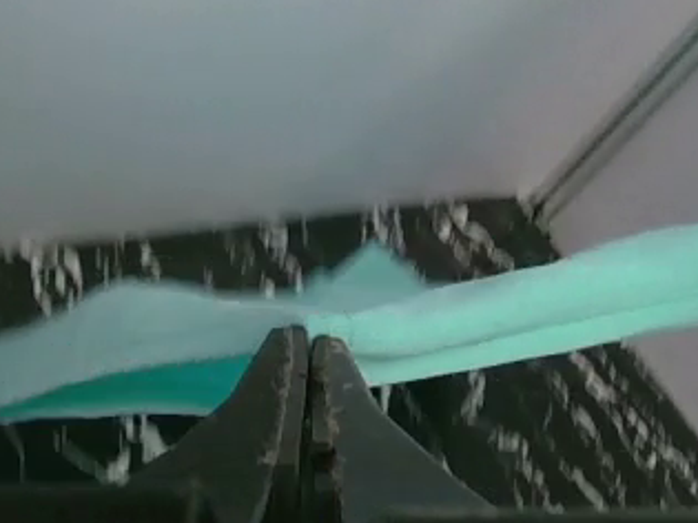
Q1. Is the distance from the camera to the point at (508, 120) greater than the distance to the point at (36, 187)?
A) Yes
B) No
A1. A

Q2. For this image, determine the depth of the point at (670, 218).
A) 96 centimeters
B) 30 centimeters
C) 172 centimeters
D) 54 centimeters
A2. A

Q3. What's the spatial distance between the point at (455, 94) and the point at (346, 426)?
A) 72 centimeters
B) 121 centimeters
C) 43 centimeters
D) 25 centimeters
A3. A

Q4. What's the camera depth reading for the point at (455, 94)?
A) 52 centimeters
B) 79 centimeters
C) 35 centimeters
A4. B

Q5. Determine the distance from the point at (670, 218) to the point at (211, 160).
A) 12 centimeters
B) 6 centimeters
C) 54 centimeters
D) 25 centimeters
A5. C

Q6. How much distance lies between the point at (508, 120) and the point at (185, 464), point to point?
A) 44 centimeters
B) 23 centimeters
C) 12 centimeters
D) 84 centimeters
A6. D

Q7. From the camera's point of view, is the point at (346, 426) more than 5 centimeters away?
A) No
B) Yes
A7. B

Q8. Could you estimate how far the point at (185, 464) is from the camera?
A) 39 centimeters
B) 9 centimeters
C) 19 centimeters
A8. B

